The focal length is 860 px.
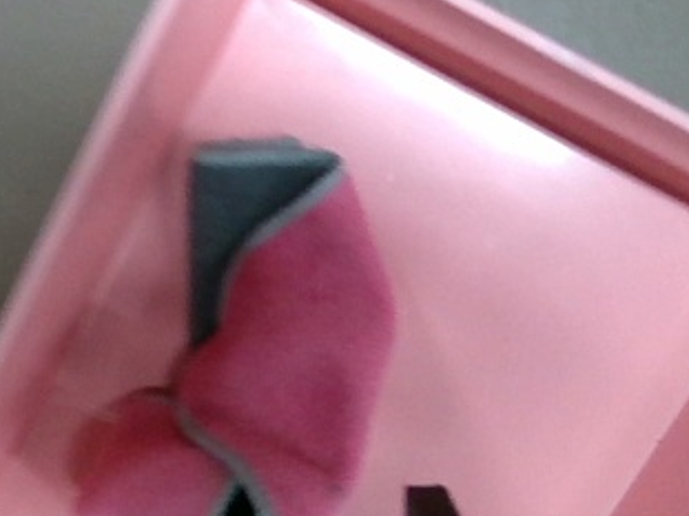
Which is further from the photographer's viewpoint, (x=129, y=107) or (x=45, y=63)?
(x=45, y=63)

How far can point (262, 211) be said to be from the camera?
312 mm

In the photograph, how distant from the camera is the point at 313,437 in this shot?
0.969 feet

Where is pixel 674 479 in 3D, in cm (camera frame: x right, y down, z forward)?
(11.7, 7.9, 32.9)

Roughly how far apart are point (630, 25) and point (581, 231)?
7.6 cm

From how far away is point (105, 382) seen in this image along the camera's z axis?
33.5cm

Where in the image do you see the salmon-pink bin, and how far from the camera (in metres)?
[91,195], 0.239 metres

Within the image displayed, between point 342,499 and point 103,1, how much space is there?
19.8 centimetres

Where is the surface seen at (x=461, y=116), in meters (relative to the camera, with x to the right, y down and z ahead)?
(0.042, -0.052, 0.318)

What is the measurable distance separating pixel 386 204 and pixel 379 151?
20 mm

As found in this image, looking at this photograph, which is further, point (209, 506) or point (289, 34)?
point (289, 34)

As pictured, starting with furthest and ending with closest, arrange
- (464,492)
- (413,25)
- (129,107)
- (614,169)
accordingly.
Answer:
(464,492) → (614,169) → (413,25) → (129,107)

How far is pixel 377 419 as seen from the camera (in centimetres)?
34.2

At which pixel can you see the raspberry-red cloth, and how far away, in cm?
(280, 395), 29.6 cm

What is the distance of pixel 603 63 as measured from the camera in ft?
1.047

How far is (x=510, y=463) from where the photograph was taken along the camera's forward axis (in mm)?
350

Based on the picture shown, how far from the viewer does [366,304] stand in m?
0.312

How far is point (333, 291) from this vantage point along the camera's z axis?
308 mm

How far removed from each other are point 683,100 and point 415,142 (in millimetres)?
98
